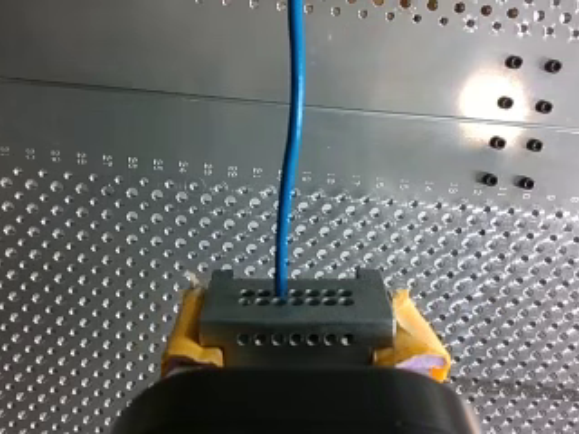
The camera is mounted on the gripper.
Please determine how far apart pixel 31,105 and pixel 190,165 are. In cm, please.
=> About 13 centimeters.
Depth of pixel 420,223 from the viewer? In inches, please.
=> I'd estimate 18 inches.
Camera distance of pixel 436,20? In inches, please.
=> 16 inches, roughly.
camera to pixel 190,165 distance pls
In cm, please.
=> Maybe 44 centimeters.
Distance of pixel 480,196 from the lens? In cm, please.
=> Its depth is about 45 centimeters.
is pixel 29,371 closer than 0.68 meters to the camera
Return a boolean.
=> true
